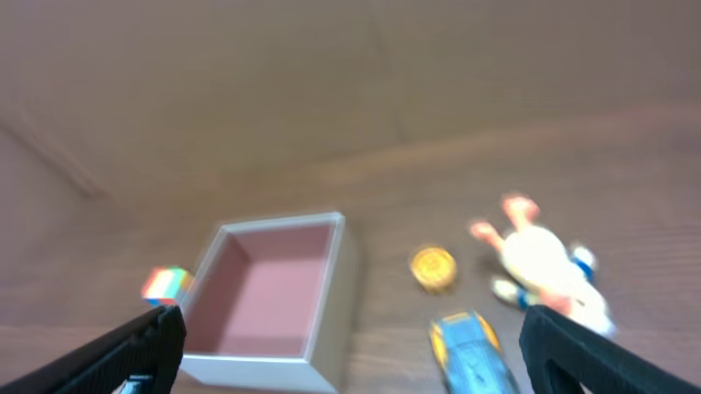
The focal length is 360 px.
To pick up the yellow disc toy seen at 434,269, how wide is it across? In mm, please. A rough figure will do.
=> 55
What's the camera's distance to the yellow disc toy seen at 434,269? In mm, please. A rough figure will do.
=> 436
